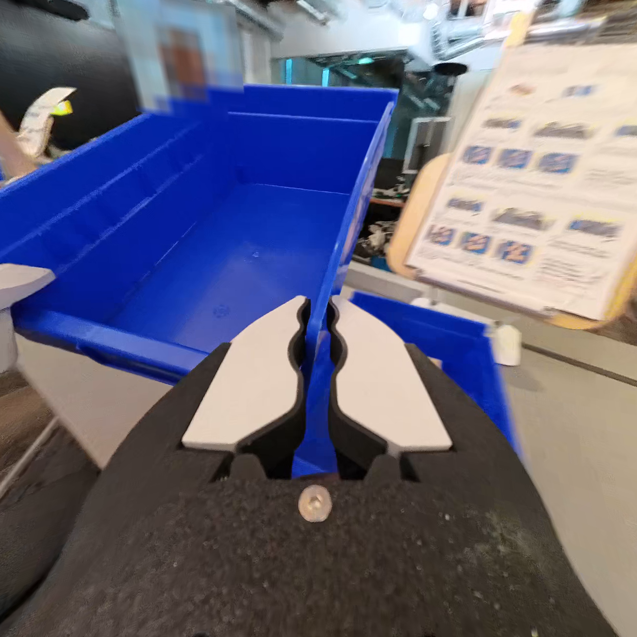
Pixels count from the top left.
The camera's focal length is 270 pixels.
So how far away from us is the tilted instruction board at <534, 179> in this picture?
42.4 centimeters
Could you estimate how far point <97, 313> is from the camera?
22.0 centimeters
distance from camera to point <116, 353>?
14.1 centimeters
How big is the depth gap between point <164, 225> and point <5, 211>?
10.3 centimeters
is point <208, 367> nearer to camera compared to point <411, 461>
True or false?
false
Checking: how far is point <296, 425> from my camera right now?
7.2 centimeters
So how far is point <208, 367> from the tilted instruction board at <534, 179>?
56.0 centimeters
Any idea how far point <164, 225> is from point <296, 425>?
27.1 centimeters
